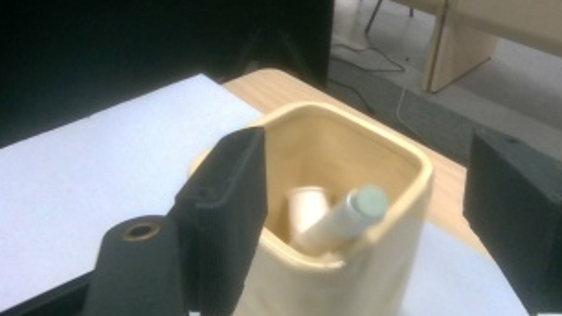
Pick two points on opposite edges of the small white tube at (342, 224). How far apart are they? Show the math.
Actual span ≈ 1.1 cm
Endpoints: (331, 210), (353, 237)
Span in pixels = √((353 − 331)² + (237 − 210)²) = 35 px
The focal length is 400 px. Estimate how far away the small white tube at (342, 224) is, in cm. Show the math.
Distance from the camera = focal length × actual span ÷ span in pixels = 400 × 1.1 ÷ 35 = 12.6 cm
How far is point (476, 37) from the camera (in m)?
1.828
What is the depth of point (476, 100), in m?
1.747
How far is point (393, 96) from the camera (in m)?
1.741
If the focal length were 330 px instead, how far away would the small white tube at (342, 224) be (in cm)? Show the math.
Distance from the camera = focal length × actual span ÷ span in pixels = 330 × 1.1 ÷ 35 = 10.4 cm
